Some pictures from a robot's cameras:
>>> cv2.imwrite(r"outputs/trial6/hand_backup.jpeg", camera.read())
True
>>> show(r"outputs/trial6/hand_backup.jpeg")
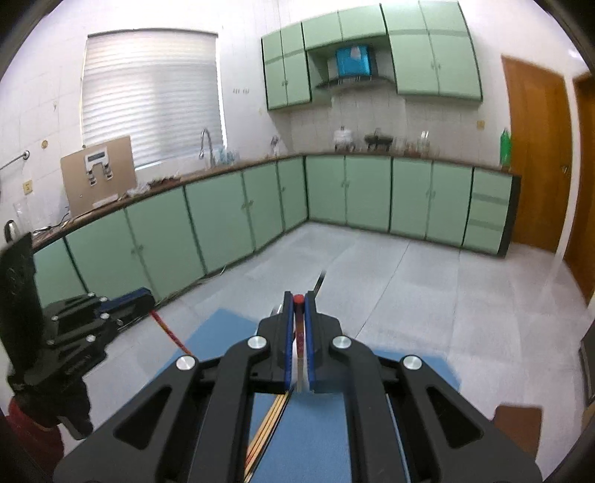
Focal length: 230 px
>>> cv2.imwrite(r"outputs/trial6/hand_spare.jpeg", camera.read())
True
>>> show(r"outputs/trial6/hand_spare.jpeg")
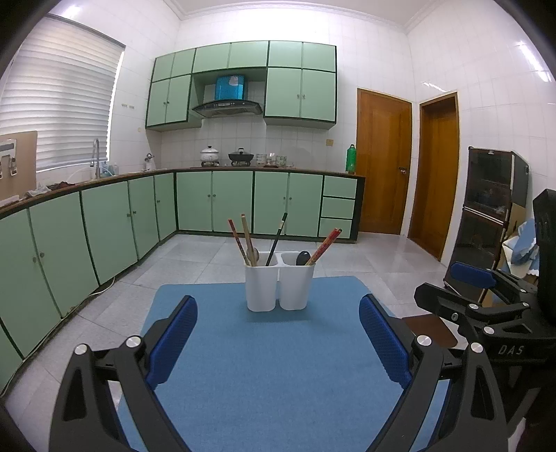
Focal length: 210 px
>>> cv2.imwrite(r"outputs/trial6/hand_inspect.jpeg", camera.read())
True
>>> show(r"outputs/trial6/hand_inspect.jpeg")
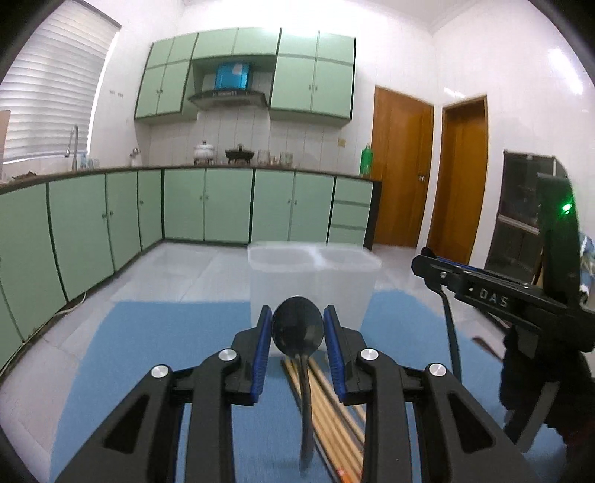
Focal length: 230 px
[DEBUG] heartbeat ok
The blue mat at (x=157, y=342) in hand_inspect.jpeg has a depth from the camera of 0.2 meters.
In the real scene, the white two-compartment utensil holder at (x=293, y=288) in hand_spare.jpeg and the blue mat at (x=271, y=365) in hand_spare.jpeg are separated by 0.2 meters, point to point.
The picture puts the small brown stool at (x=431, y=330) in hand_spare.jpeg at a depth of 0.7 meters.
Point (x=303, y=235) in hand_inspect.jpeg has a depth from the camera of 2.1 meters.
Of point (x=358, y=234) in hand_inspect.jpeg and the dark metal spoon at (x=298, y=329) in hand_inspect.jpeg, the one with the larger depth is point (x=358, y=234) in hand_inspect.jpeg.
